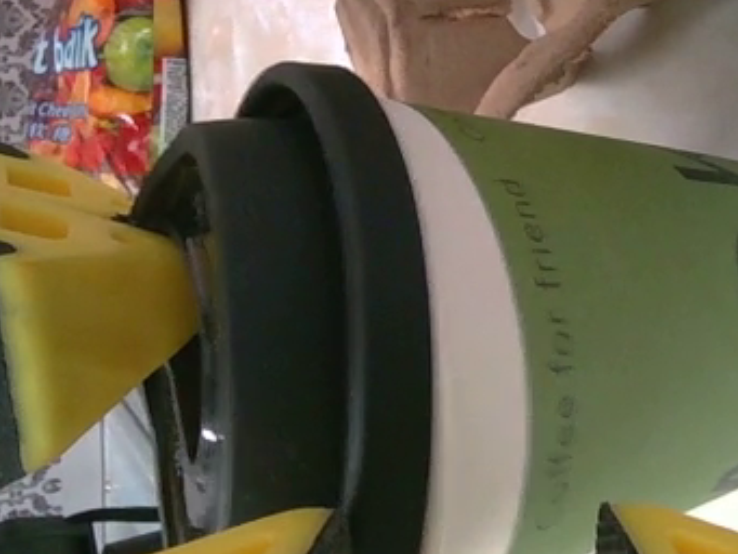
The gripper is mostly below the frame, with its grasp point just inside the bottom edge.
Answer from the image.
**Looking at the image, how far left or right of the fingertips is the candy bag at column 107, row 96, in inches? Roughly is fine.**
Left by 8 in

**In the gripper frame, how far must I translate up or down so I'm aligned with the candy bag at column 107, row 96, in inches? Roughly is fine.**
Down by 3 in

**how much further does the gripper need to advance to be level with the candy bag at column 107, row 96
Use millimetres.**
Around 395 mm

